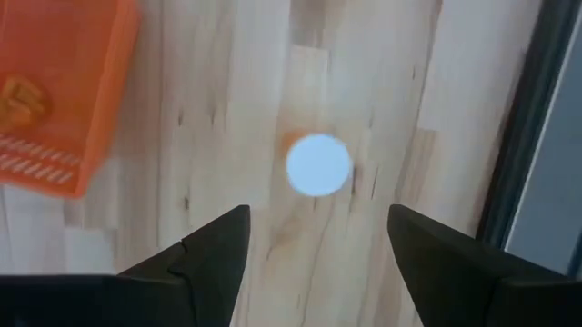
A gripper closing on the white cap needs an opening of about 0.045 m.
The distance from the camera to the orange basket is 0.221 m.
